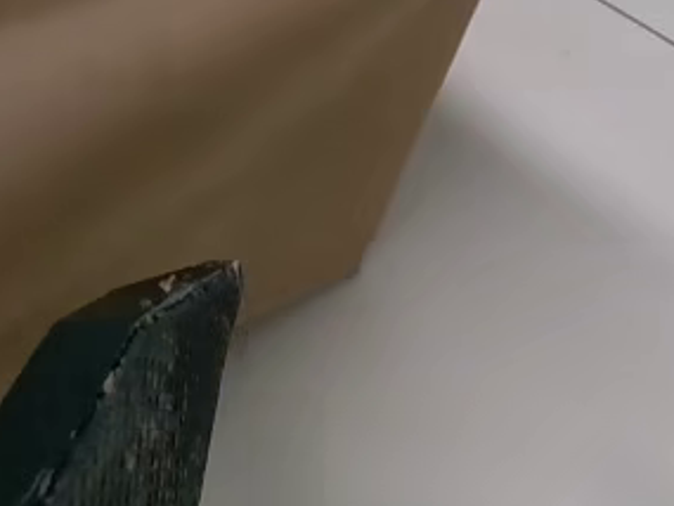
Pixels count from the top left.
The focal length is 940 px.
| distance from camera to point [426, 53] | 17.8 cm. |
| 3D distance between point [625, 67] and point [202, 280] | 24.2 cm. |
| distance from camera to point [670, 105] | 29.4 cm. |
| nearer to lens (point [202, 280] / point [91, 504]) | Point [91, 504]. |
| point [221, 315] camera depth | 10.0 cm. |
